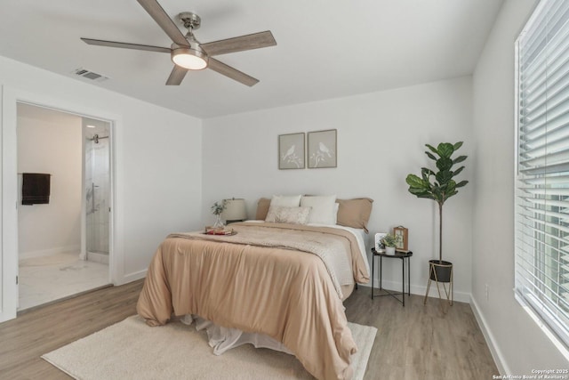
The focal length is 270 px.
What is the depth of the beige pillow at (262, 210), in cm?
404.3
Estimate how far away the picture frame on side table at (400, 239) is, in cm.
319.7
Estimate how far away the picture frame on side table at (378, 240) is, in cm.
321.3
